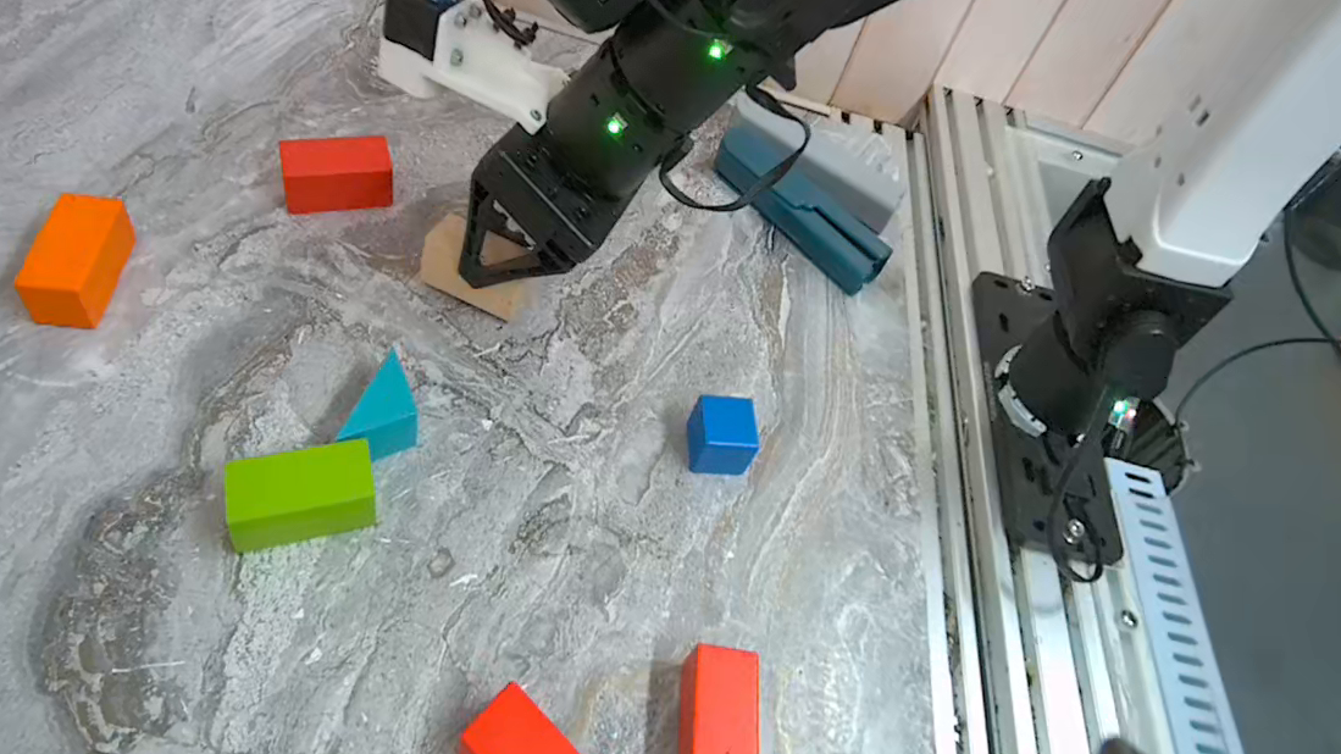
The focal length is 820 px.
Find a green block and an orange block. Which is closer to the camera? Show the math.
Green block: at (303, 494), depth ≈ 35.7 cm
Orange block: at (83, 245), depth ≈ 40.3 cm
Compare the depths: 35.7 < 40.3
Closer to the camera: green block
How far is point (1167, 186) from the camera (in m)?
0.407
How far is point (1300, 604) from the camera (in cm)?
49.3
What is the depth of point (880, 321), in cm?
54.7
